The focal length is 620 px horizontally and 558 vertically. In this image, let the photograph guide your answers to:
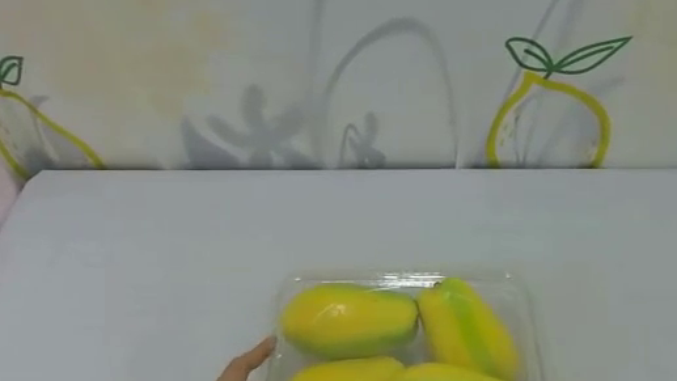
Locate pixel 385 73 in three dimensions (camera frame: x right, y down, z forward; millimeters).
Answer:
(48, -127, 626)

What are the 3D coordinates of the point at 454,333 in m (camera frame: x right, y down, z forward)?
(0.092, 0.125, 0.470)

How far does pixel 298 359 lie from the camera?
0.471m

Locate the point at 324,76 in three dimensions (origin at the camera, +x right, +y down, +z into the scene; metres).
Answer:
(-0.012, -0.124, 0.632)

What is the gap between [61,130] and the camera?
711 millimetres

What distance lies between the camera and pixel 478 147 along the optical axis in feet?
2.232

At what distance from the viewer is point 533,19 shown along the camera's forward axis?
0.574 m

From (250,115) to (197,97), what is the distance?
0.183 feet

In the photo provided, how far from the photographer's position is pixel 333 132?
0.682m

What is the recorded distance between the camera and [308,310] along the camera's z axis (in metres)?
0.483

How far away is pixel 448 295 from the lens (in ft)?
1.565

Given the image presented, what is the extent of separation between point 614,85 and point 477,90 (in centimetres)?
13.3

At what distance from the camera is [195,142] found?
2.313 ft

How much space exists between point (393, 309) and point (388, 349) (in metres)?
0.035

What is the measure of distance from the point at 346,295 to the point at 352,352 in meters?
0.050

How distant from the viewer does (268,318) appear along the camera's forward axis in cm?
49.5
